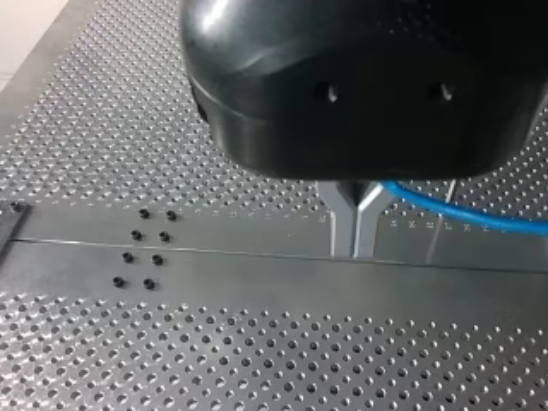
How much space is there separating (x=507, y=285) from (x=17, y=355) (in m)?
0.47

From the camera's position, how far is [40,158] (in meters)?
0.66

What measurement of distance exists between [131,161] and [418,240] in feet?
1.16

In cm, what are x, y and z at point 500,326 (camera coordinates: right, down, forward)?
(21.5, 11.5, 47.7)

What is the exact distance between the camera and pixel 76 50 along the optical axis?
812mm

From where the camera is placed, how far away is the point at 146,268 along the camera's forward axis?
0.54 m

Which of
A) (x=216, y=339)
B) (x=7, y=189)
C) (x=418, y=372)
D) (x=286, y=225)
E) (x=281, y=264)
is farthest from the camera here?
(x=7, y=189)

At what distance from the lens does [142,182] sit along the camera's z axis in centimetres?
62.3

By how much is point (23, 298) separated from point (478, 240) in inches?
18.33

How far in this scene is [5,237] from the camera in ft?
1.88

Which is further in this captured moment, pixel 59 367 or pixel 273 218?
pixel 273 218

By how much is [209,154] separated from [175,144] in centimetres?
4.8

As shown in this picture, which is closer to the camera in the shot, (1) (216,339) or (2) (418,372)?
(2) (418,372)

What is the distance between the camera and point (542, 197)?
1.914 ft

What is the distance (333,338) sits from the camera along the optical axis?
47.8 cm

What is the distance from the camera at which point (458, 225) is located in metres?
0.56

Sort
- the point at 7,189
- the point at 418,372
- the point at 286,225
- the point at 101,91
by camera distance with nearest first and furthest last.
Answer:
the point at 418,372, the point at 286,225, the point at 7,189, the point at 101,91

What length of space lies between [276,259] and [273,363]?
0.12 m

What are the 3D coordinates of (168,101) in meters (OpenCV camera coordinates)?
(-0.142, -0.140, 0.726)

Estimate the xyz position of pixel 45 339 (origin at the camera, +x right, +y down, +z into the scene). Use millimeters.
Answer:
(-208, 123, 492)

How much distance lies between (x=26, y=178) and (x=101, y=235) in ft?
0.45

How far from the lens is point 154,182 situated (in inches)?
24.52

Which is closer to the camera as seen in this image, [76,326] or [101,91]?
[76,326]
